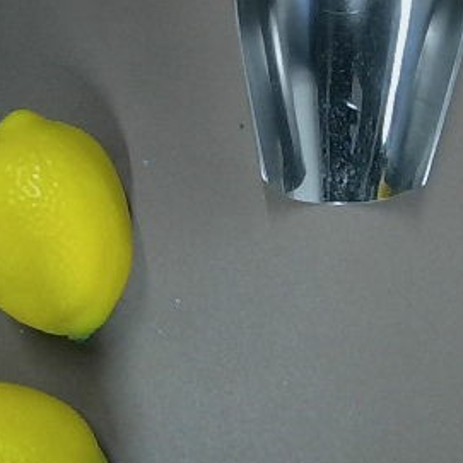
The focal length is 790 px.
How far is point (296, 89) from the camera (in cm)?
32.7
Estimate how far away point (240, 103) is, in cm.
35.6
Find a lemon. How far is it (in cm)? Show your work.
Position in the image: (41, 202)
Edge pixels: (13, 317), (79, 128)
Apparent span = sqrt((79 - 13)**2 + (317 - 128)**2) = 200 px
Physical span ~ 7.7 cm
Depth = focal length * physical span / apparent span = 790 * 7.7 / 200 = 30.4 cm
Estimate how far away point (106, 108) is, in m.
0.35
